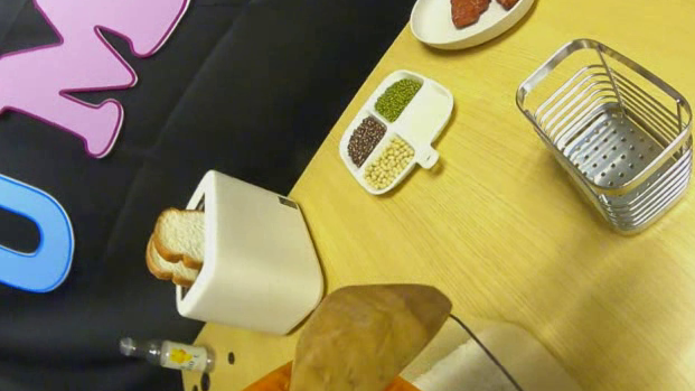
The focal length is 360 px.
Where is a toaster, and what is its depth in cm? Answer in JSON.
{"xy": [250, 262], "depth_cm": 37.7}
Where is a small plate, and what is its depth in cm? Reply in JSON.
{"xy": [438, 16], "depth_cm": 44.2}
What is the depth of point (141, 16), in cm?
45.2
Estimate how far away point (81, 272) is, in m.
0.597
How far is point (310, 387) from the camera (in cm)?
8.8
